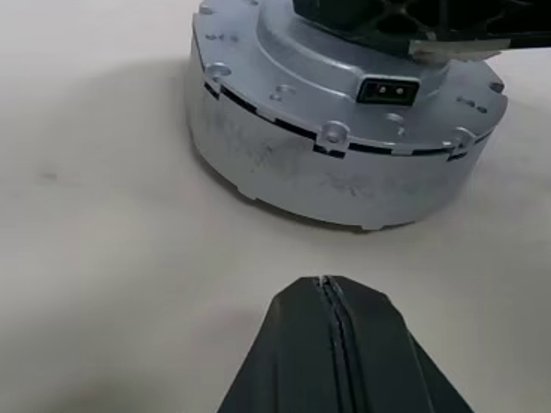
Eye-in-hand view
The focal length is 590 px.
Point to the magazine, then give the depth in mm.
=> There isn't a magazine in this view.
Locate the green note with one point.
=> This image doesn't seem to have a green note in it.
